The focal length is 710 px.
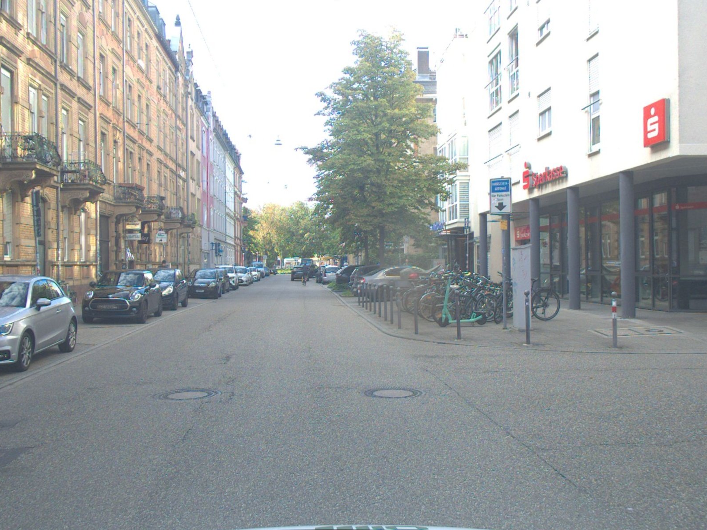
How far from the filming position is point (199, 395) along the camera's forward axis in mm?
8352

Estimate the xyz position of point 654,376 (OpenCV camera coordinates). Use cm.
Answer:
(391, 138, 939)

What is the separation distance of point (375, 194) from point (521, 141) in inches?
488

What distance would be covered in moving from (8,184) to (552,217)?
70.7ft

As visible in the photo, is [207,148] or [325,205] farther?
[207,148]

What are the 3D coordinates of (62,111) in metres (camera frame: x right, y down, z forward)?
(-11.23, -5.63, 27.18)

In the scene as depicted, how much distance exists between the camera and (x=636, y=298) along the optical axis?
1979 cm

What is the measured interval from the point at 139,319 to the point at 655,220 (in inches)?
553

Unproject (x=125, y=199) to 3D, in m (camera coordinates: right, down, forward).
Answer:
(-11.86, -3.25, 36.84)

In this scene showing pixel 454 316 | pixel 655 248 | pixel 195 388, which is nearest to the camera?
pixel 195 388

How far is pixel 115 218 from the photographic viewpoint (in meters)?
34.7

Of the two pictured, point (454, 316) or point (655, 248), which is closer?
point (454, 316)

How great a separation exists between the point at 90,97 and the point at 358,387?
85.7ft

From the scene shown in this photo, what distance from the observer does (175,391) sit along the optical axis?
872 centimetres

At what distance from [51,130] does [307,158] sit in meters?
15.0

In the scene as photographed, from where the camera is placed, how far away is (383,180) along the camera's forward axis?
114ft

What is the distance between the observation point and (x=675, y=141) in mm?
14086

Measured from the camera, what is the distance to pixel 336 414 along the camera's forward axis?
23.4 feet

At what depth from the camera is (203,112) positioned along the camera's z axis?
6622 centimetres

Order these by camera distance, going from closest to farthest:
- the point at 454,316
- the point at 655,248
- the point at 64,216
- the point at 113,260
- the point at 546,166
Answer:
1. the point at 454,316
2. the point at 655,248
3. the point at 546,166
4. the point at 64,216
5. the point at 113,260

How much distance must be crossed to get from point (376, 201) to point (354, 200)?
2.16m

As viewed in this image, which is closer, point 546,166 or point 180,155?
point 546,166

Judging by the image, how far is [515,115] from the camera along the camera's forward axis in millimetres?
24314
